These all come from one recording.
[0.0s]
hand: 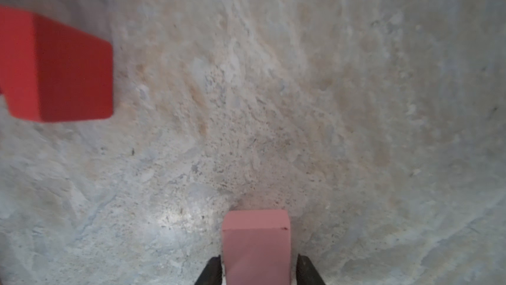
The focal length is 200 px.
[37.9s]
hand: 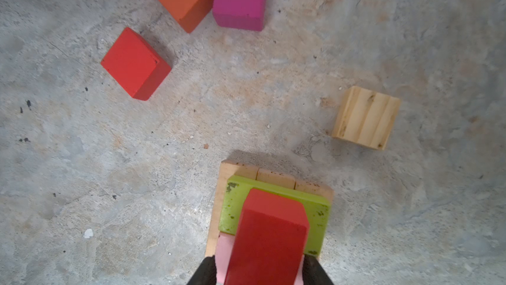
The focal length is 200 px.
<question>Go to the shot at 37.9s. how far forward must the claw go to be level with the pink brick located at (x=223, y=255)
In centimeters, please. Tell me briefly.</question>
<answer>Close to 1.8 cm.</answer>
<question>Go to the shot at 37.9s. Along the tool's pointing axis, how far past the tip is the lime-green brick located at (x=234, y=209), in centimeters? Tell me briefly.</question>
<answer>Approx. 2.8 cm.</answer>
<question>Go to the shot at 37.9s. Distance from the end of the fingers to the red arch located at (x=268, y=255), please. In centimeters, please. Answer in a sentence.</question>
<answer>I'd put it at 1.7 cm.</answer>
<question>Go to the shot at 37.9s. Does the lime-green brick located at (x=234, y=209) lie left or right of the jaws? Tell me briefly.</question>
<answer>Going by the photo, left.</answer>
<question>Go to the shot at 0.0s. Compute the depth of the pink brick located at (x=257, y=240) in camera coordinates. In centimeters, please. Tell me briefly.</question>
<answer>Maybe 8.2 cm.</answer>
